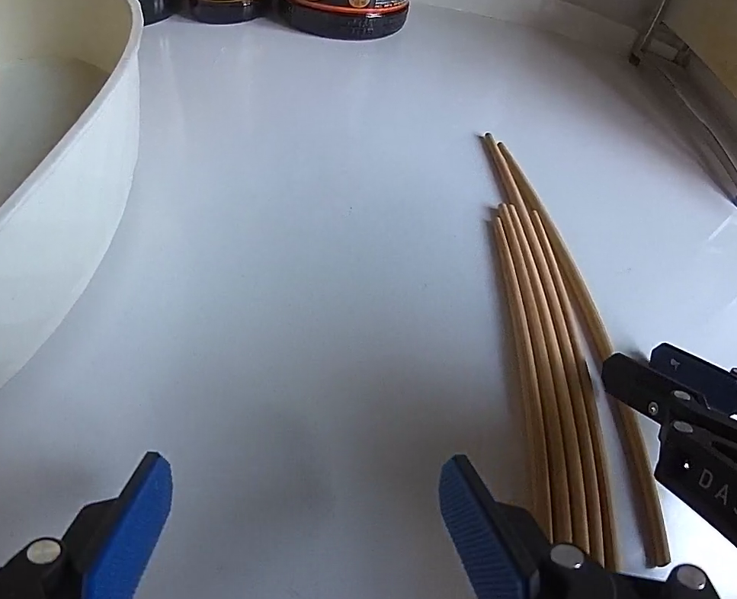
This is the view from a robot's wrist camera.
(1) Looking at this photo, what's the depth of the surface at (x=213, y=474)?
Solution: Approx. 0.144 m.
(2) Looking at this photo, what's the depth of the white oval basin at (x=62, y=255)?
Solution: Approx. 0.129 m.
(3) Looking at this photo, what's the depth of the surface at (x=565, y=392)?
Solution: Approx. 0.183 m.
(4) Looking at this photo, what's the depth of the surface at (x=480, y=236)?
Solution: Approx. 0.224 m.
